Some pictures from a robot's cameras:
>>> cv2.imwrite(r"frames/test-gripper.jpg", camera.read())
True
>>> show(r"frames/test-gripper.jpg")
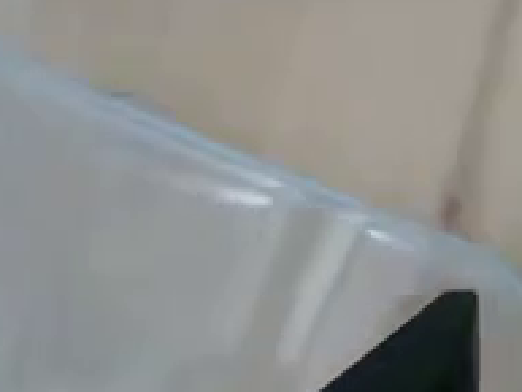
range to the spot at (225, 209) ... 223mm.
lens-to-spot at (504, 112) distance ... 199mm.
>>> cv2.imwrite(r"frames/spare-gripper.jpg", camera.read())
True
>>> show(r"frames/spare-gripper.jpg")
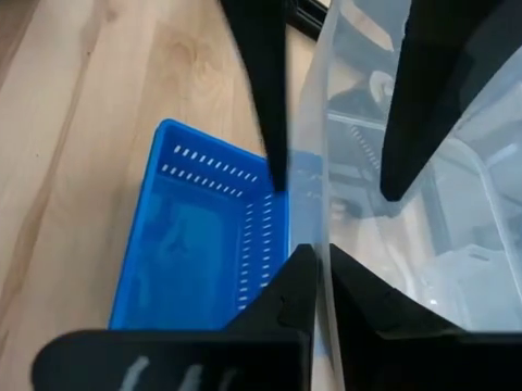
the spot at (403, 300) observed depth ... 67mm.
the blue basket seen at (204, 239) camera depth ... 302mm.
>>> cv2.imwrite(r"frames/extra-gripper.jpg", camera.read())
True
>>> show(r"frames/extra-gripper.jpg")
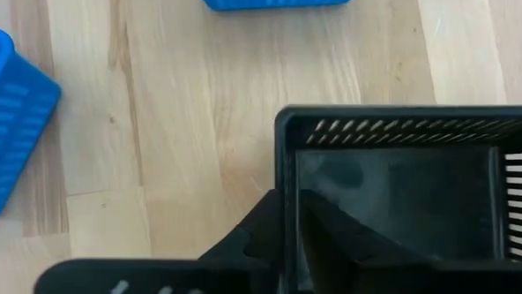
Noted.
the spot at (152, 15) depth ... 179mm.
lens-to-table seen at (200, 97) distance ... 176mm.
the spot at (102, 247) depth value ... 168mm.
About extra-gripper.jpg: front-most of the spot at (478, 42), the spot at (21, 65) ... The spot at (21, 65).
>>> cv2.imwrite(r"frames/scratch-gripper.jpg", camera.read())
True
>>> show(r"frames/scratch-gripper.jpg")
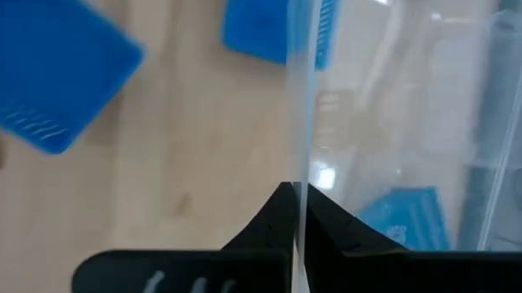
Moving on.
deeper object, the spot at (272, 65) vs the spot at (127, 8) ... The spot at (272, 65).
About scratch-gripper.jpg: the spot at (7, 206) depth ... 265mm.
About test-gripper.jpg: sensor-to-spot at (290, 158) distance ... 218mm.
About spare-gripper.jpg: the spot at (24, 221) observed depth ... 236mm.
